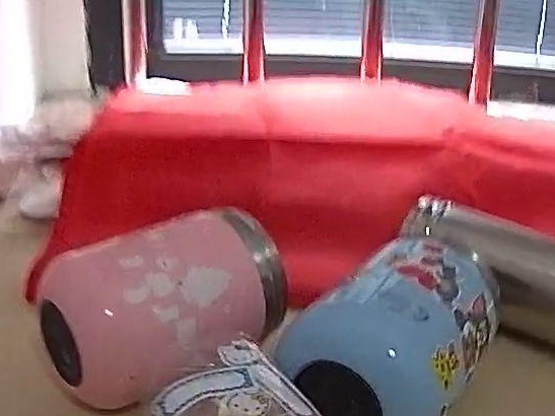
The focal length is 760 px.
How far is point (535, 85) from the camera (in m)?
0.850
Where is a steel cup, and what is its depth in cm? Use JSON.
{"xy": [539, 278], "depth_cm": 41.2}
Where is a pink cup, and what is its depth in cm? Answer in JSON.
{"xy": [158, 308], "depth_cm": 35.3}
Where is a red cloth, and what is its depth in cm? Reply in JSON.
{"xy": [442, 177], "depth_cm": 58.7}
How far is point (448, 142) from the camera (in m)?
0.619
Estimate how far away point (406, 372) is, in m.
0.309
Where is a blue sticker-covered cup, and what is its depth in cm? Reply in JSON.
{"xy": [392, 354], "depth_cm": 31.0}
